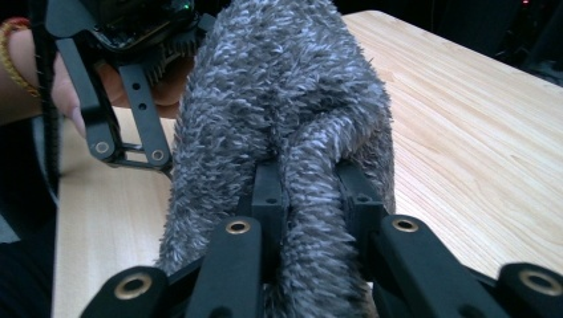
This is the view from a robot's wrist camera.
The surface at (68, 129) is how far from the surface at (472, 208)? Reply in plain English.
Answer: I'd say 0.435 m.
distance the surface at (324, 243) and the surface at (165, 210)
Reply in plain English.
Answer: Looks like 0.214 m.
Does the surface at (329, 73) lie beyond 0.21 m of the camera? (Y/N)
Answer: N
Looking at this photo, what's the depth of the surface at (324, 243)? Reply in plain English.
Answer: About 0.076 m from the camera.
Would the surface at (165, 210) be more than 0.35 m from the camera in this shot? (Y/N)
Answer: N
